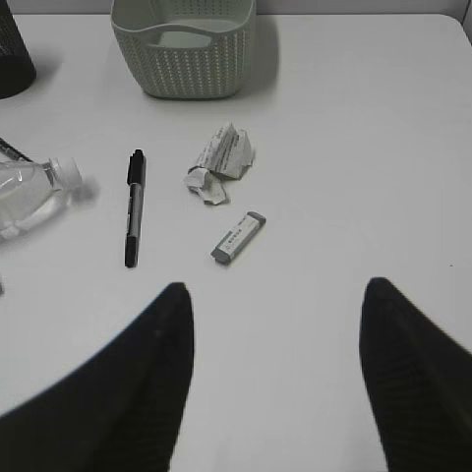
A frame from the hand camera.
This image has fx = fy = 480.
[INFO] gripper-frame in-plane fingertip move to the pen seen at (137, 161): left by 13.4cm, down by 7.4cm
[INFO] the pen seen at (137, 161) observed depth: 47.7cm
